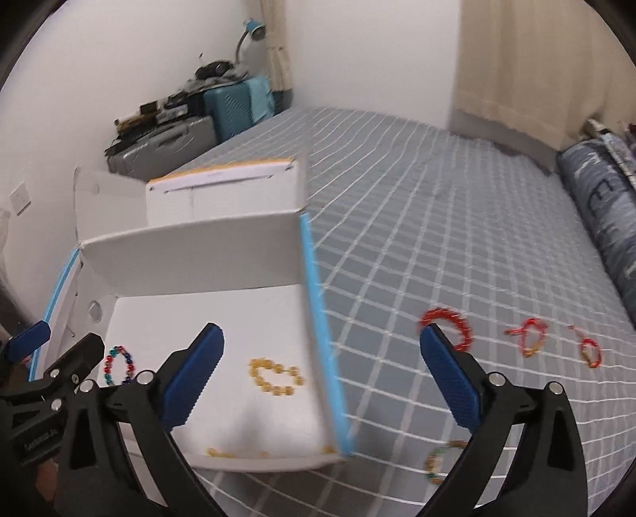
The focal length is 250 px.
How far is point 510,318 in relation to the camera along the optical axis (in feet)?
0.952

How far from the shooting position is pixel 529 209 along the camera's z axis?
0.569m

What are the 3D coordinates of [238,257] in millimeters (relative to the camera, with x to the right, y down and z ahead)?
(-105, -3, 286)

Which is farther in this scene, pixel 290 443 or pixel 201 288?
pixel 201 288

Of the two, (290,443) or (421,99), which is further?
(421,99)

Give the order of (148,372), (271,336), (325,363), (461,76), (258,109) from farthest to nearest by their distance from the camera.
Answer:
(258,109) > (461,76) > (271,336) > (325,363) > (148,372)

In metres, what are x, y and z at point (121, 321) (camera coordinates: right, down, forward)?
(-0.311, 0.095, 0.270)

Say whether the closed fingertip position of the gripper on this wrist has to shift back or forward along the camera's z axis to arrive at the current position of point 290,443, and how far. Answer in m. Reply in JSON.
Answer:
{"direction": "forward", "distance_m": 0.064}

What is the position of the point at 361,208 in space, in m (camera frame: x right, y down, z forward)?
(0.077, -0.106, 0.508)

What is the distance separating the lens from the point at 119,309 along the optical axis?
28.3 centimetres

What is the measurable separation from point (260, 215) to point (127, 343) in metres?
0.269

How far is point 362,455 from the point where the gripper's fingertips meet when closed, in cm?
16.8

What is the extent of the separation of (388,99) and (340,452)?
1.252 m

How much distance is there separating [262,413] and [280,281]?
6.80 inches

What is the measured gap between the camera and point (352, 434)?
0.200 metres

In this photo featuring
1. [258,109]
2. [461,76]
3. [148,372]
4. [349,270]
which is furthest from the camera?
[258,109]

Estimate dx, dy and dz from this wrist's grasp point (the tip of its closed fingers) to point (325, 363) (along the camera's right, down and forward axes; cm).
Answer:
(-0.1, 3.1, 1.9)

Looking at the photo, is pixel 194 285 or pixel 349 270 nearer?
pixel 194 285

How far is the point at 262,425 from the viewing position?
0.671 ft

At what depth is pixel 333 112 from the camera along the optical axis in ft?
3.385

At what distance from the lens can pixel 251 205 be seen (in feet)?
1.520

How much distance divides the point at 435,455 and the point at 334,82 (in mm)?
1376

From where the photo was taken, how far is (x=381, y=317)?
0.304 metres

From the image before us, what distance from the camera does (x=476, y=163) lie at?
0.745 meters

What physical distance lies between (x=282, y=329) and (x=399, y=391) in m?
0.157

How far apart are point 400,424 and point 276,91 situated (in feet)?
4.451

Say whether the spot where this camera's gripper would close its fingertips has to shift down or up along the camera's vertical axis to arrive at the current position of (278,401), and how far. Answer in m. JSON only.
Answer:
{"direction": "down", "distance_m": 0.114}
